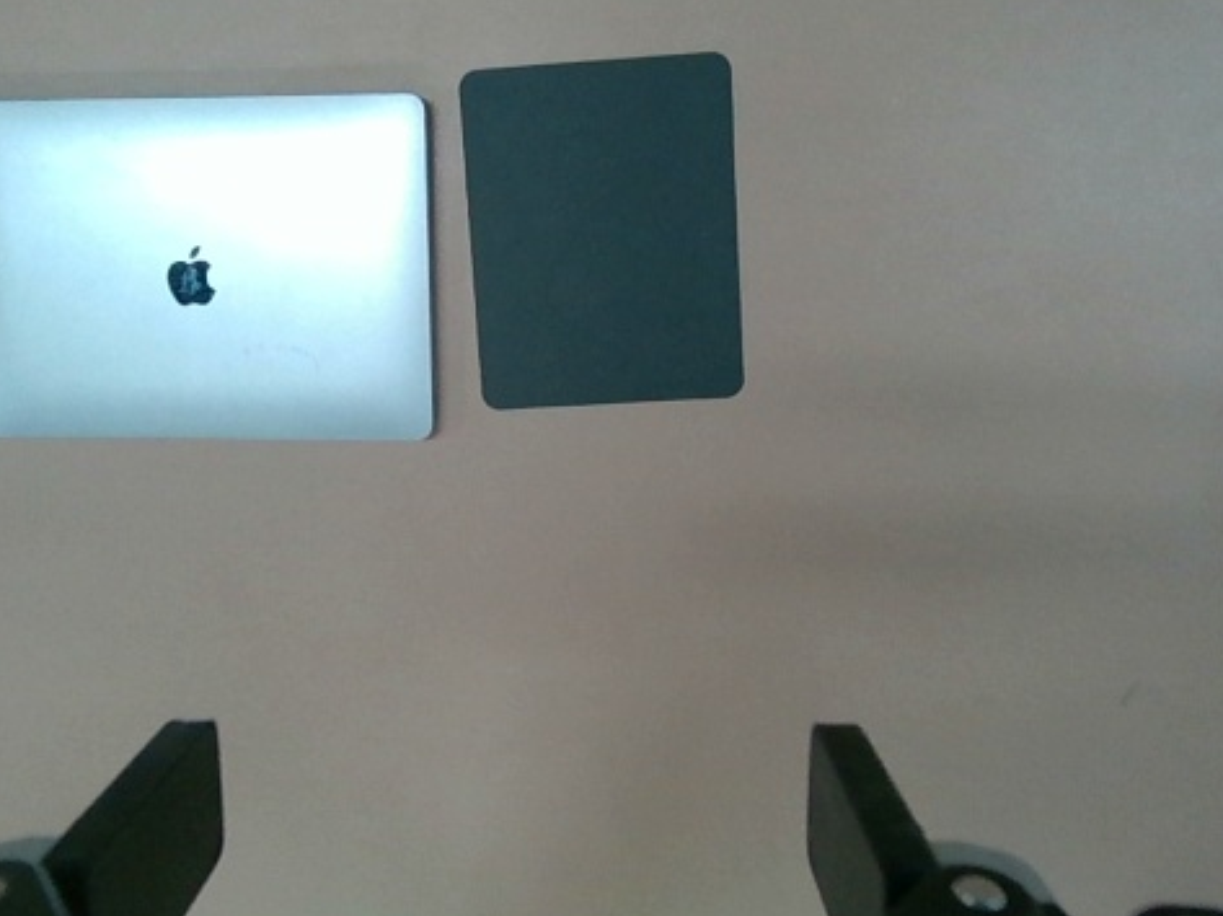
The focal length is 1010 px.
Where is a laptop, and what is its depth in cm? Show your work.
Location: (192, 267)
Edges: (185, 100), (192, 436)
Size in pixels = √((192 - 185)² + (436 - 100)²) = 336 px
Physical size ≈ 21.0 cm
Depth = focal length × physical size / size in pixels = 1010 × 21.0 / 336 = 63.1 cm
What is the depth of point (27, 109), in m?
0.62
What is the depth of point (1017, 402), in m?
0.62
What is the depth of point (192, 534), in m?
0.66
